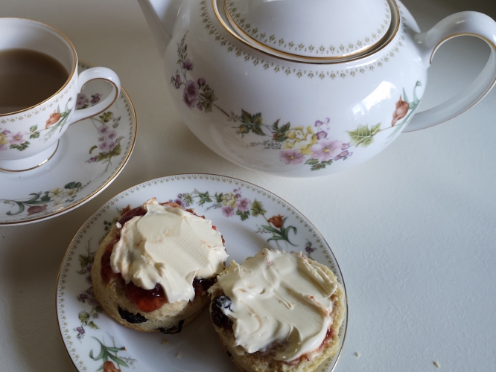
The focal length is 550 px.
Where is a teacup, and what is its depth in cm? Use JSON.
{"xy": [19, 125], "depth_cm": 30.4}
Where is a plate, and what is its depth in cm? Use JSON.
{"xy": [13, 191], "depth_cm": 33.0}
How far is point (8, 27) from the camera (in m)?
0.342
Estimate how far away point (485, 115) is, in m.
0.409
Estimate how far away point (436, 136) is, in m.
0.401
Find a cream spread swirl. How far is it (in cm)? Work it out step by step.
Pixel: (279, 303)
Opposite edges: (227, 270), (325, 334)
Apparent size = √((325 - 227)² + (334 - 270)²) = 117 px
Real size ≈ 5.6 cm
Depth = focal length × real size / apparent size = 550 × 5.6 / 117 = 26.3 cm
